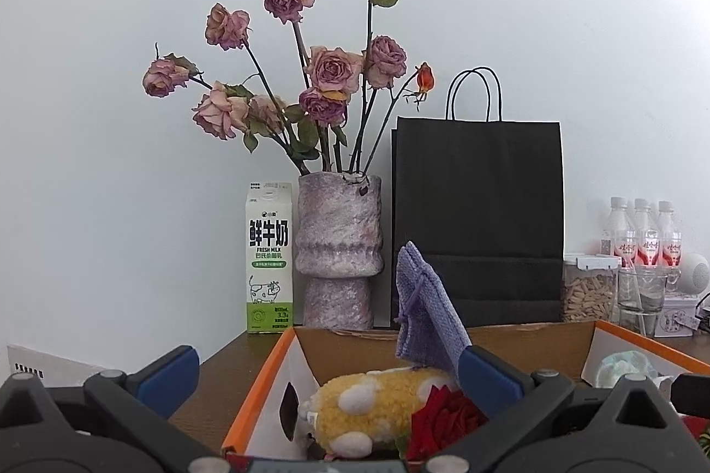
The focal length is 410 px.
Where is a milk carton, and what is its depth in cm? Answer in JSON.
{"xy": [269, 259], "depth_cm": 61.1}
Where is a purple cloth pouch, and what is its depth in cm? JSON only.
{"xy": [423, 319], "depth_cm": 25.1}
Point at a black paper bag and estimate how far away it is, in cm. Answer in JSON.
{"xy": [477, 222], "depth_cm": 55.1}
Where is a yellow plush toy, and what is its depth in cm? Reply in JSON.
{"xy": [371, 407], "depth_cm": 23.3}
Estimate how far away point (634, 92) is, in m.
0.586
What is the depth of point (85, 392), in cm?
8.2
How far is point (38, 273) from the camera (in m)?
0.807
